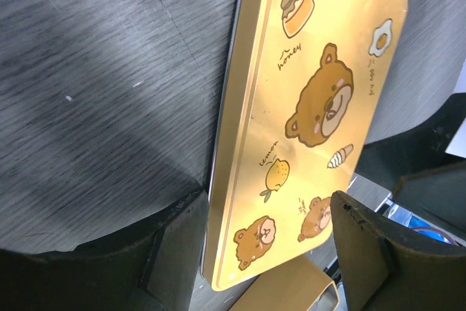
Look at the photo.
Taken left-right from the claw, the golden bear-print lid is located 0.9 inches to the right.
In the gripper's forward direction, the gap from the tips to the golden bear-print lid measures 1.6 inches.
